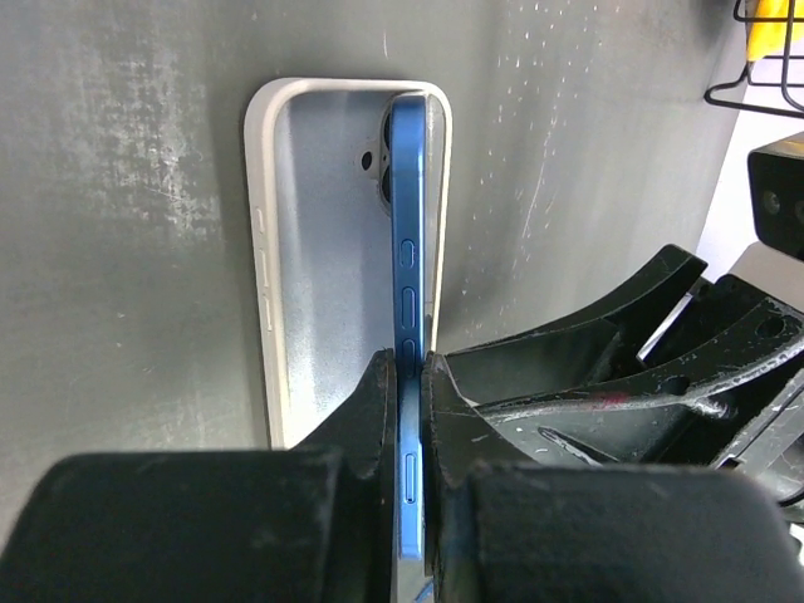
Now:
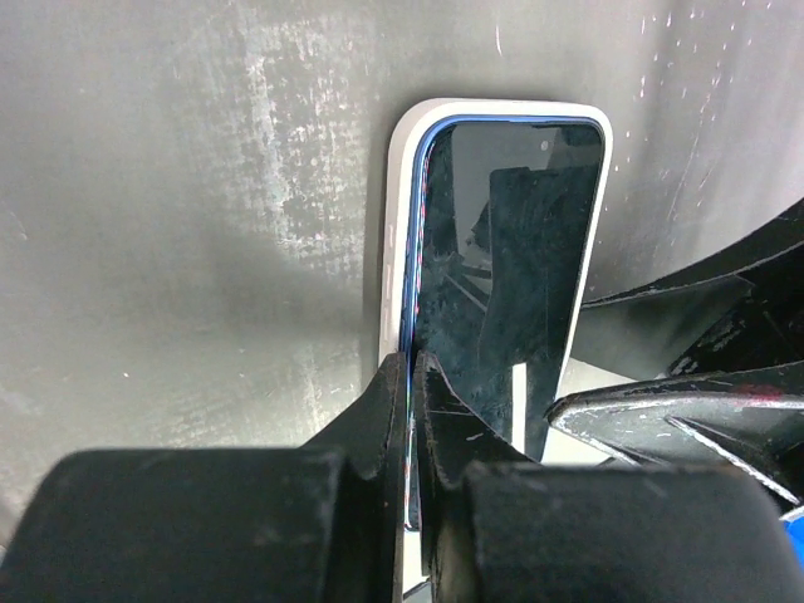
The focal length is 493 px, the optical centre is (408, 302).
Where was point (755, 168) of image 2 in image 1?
[587, 203]
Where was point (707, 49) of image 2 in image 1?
[547, 93]
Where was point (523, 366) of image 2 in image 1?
hidden
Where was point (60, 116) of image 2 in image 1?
out of view
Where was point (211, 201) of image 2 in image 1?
[98, 141]
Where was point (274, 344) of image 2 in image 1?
[155, 311]
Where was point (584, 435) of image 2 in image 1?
hidden
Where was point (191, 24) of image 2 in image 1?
out of view
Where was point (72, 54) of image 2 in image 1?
out of view
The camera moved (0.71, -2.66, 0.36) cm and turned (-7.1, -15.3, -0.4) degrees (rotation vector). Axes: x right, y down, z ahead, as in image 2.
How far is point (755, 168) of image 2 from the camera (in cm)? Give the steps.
In image 1: (587, 203)
Lens distortion: small
Corrected for the turn = (587, 203) rotated by (7.1, 15.3, 0.4) degrees = (768, 118)
Disparity in y = 118 - 168 = -50 px
Pixels from centre = 118 - 302 = -184 px
Depth = (focal length * move down - pixels from centre * move ahead) / disparity = (493 * (-2.66) - (-184) * 0.36) / (-50) = (-1311.38 - (-66.24)) / (-50) = -1245.14 / (-50) = 24.9 cm
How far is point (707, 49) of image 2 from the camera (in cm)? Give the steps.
In image 1: (547, 93)
Lens distortion: small
Corrected for the turn = (547, 93) rotated by (7.1, 15.3, 0.4) degrees = (723, -16)
Disparity in y = -16 - 49 = -65 px
Pixels from centre = -16 - 302 = -318 px
Depth = (focal length * move down - pixels from centre * move ahead) / disparity = (493 * (-2.66) - (-318) * 0.36) / (-65) = (-1311.38 - (-114.48)) / (-65) = -1196.9 / (-65) = 18.4 cm
